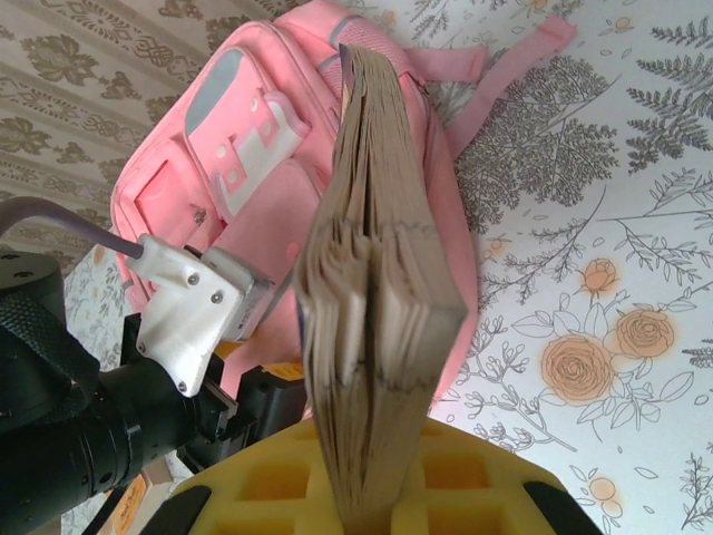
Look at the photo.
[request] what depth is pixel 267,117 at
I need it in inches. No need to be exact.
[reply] 15 in.
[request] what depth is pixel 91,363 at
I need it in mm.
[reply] 195 mm.
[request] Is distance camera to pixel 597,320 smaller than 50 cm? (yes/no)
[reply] Yes.
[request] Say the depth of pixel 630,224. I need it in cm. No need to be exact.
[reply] 25 cm.
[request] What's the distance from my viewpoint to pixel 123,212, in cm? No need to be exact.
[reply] 49 cm.
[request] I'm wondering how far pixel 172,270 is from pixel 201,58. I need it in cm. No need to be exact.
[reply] 42 cm.
